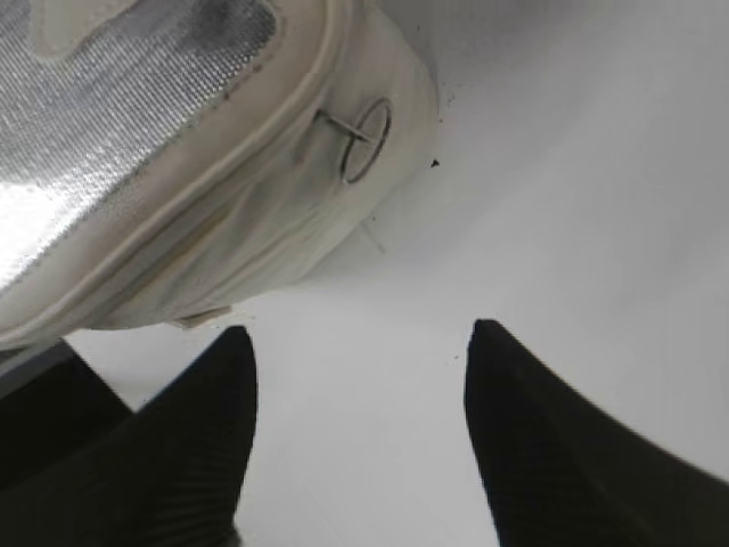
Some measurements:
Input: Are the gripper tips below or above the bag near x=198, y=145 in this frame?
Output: In the frame, the gripper tips are below the bag near x=198, y=145.
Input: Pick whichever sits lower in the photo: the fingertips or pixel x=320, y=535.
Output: Pixel x=320, y=535 is lower in the photo.
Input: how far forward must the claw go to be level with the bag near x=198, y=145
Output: The bag near x=198, y=145 is 3.0 centimeters ahead.
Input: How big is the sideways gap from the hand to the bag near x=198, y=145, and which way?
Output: Roughly 3.7 centimeters left.
